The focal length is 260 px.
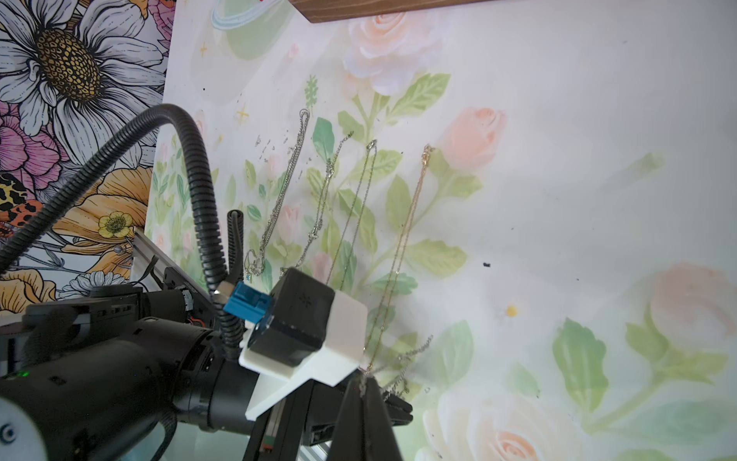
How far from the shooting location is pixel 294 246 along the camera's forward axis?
32.0cm

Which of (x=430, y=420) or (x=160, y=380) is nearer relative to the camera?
(x=160, y=380)

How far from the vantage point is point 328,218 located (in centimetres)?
29.3

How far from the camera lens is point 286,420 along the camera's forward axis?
0.15 metres

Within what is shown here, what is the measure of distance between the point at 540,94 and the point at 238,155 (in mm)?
375

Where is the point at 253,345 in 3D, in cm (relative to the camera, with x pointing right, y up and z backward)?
(-5.3, -4.9, -11.6)

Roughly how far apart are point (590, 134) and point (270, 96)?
0.35m

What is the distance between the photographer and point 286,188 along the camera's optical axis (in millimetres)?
332

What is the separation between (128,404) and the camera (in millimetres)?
131

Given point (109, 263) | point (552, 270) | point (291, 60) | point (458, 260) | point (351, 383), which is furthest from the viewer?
point (109, 263)

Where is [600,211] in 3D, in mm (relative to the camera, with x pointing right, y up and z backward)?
(150, 11, -173)

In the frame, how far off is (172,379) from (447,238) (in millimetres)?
220

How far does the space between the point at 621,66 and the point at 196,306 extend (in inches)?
22.37

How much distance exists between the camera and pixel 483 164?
21.1 cm

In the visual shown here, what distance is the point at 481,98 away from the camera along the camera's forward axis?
0.703 ft

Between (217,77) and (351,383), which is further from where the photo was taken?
(217,77)

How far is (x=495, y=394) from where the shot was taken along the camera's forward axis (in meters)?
0.20

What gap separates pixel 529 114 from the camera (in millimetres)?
196

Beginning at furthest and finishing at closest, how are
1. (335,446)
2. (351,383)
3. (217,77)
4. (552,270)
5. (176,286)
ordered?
(176,286) > (217,77) > (552,270) > (351,383) > (335,446)

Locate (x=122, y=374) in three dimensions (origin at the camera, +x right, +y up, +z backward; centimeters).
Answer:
(-13.4, -7.2, -13.4)

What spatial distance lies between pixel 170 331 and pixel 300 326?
0.14 metres

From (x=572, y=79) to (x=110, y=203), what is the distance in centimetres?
80.4

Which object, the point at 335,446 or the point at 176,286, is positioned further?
the point at 176,286
